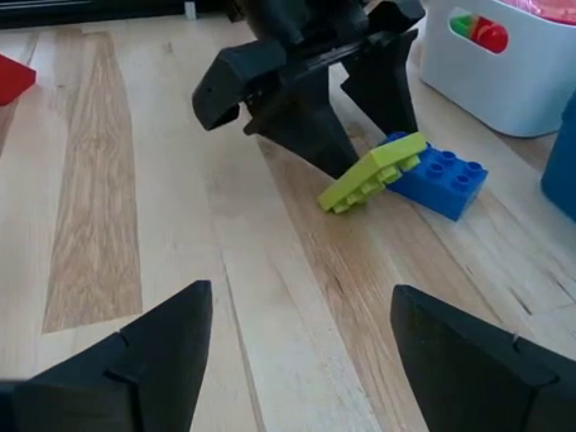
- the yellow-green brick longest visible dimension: 0.068 m
